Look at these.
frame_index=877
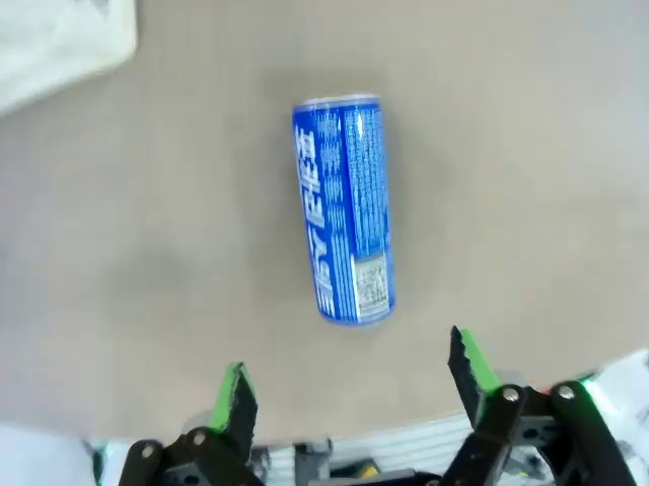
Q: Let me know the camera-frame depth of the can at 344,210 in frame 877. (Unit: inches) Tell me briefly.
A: Maybe 7.8 inches.
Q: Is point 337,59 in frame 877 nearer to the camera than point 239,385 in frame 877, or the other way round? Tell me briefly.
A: Point 239,385 in frame 877, I think.
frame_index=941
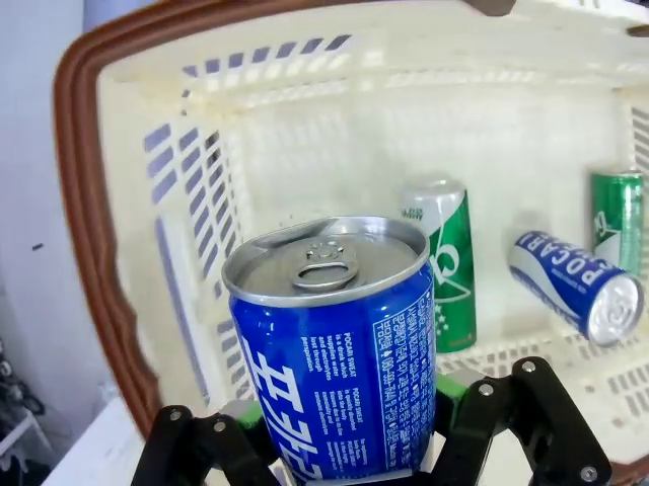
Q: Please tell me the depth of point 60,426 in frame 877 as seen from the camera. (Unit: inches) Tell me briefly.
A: Around 12.3 inches.
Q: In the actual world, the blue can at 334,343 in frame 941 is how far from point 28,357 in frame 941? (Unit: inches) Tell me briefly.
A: Around 94.0 inches, point to point.
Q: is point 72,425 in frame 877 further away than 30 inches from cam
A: No
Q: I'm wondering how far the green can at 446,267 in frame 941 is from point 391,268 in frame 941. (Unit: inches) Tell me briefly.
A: Around 7.2 inches.
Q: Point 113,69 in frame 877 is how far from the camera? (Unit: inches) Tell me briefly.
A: Roughly 7.9 inches.
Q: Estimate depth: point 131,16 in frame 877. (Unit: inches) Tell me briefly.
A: Roughly 7.3 inches from the viewpoint.
